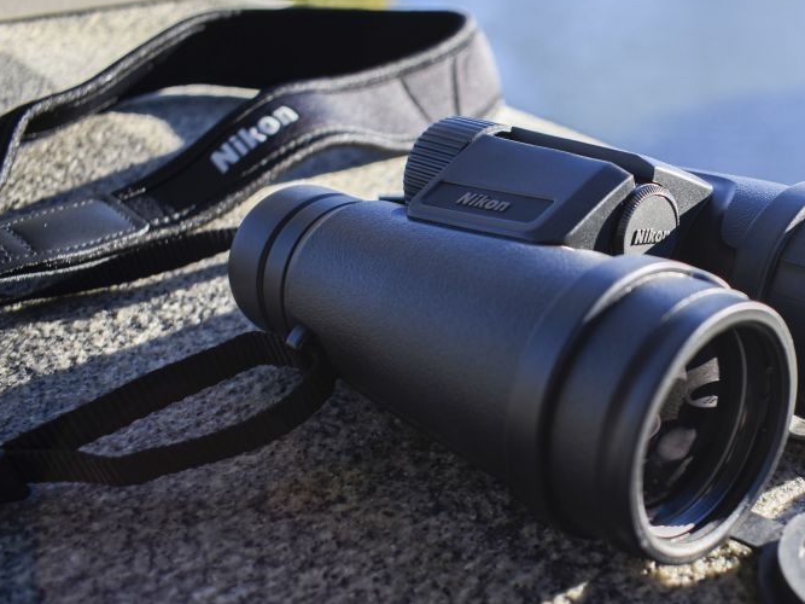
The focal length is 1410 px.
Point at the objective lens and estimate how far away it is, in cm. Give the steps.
Pixel: (704, 437)
Edge pixels: (666, 536), (741, 332)
Apparent span = √((741 − 666)² + (536 − 332)²) = 217 px
True span ≈ 4.5 cm
Distance from the camera = focal length × true span / apparent span = 1410 × 4.5 / 217 = 29.2 cm
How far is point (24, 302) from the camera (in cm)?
39.2
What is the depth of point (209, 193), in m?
0.441
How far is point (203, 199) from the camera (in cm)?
43.9
